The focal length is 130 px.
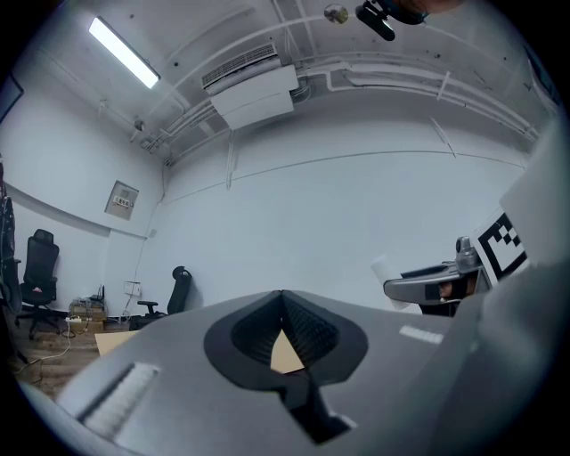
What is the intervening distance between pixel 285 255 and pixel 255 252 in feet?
0.938

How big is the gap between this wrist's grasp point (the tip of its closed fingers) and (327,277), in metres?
0.950

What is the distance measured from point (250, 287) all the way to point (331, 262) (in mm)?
716

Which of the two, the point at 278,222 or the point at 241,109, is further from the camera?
the point at 241,109

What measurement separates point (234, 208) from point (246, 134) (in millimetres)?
1321

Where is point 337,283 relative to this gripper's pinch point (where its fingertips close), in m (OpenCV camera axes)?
(0.394, 0.372, 0.795)

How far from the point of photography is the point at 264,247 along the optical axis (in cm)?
116.8

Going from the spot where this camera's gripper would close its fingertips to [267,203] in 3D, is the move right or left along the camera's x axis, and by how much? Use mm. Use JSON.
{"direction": "left", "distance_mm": 160}

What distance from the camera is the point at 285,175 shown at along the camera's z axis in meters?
1.326

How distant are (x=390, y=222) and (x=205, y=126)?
2859 millimetres

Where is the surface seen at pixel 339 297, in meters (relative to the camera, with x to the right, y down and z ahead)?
(0.412, 0.525, 0.870)

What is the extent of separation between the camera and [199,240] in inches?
57.39

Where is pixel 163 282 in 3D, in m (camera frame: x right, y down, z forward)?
(-1.750, 0.832, 1.490)

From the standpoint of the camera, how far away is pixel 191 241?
1501mm

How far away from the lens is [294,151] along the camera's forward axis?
4.616 feet

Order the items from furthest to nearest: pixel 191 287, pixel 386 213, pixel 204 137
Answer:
1. pixel 204 137
2. pixel 191 287
3. pixel 386 213

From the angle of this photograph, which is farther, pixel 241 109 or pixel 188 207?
pixel 188 207

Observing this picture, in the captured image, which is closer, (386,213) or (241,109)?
(386,213)

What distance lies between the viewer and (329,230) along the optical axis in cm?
103.8

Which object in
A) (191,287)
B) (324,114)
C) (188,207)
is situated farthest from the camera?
(188,207)

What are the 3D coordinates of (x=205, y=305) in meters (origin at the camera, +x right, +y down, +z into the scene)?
(-0.829, 0.843, 1.193)

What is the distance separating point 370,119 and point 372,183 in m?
1.013

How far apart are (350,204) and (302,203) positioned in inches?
16.21

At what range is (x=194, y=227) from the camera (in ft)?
5.079

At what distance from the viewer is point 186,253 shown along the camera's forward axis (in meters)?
1.476

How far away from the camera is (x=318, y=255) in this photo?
1.010 metres

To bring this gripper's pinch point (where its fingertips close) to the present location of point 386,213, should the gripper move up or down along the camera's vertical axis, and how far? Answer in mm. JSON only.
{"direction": "up", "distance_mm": 156}
